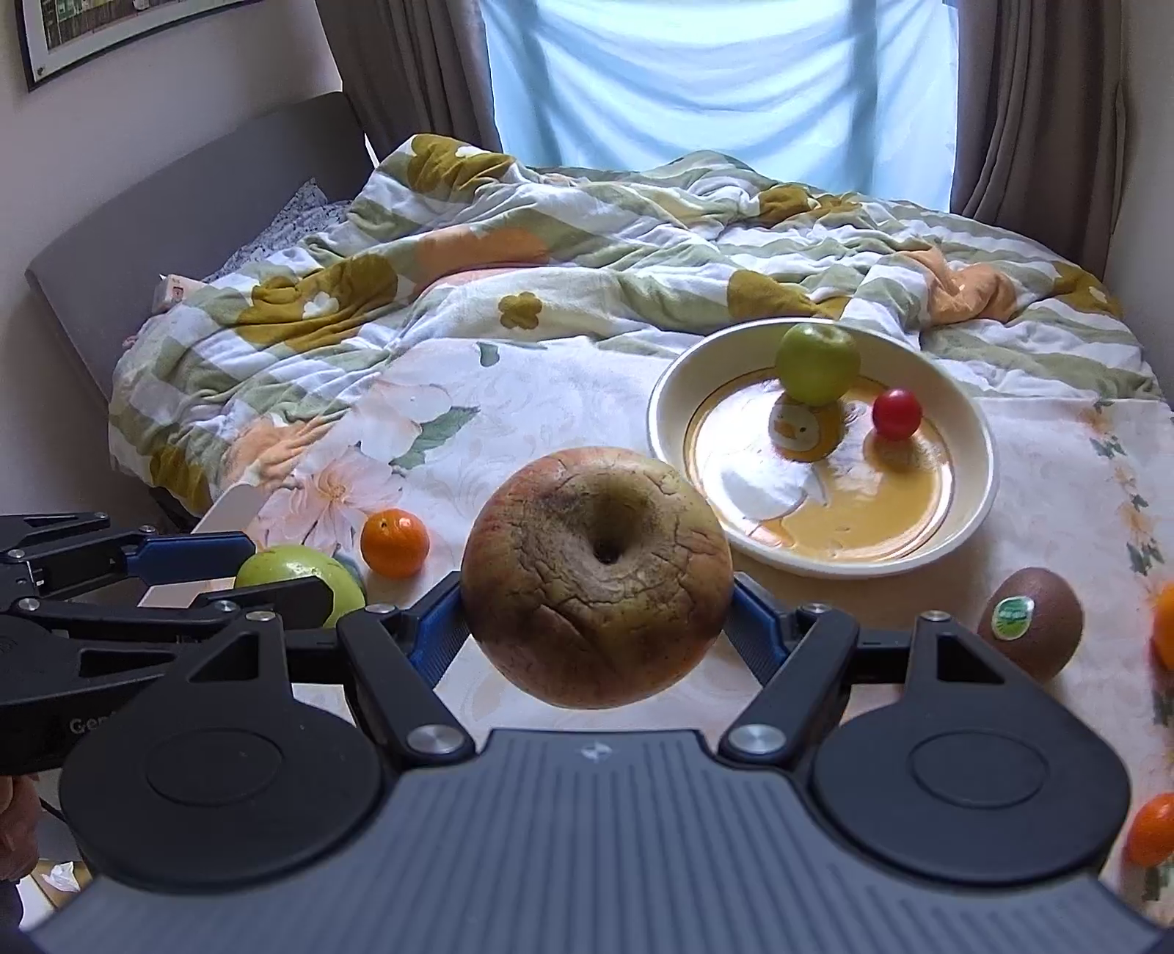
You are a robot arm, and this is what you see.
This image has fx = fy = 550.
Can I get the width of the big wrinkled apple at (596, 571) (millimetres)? 57 millimetres.
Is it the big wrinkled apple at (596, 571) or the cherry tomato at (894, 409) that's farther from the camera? The cherry tomato.
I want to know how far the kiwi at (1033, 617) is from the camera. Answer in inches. 6.5 inches.
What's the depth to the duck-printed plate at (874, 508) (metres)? 0.256 metres.
